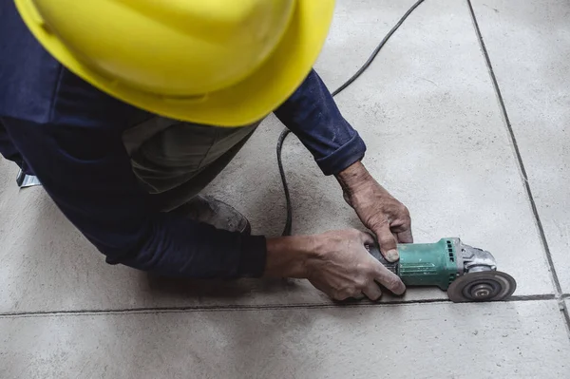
Q: Am I right that the angle grinder is wider than 0.2m? Yes or no?
A: No
Q: Give me the depth of the grinder cutting disc. [metres]
A: 1.23m
Q: So how long's the grinder cutting disc, in metres?
A: 0.10m
Q: i need the depth for the angle grinder
[metres]
A: 1.22m
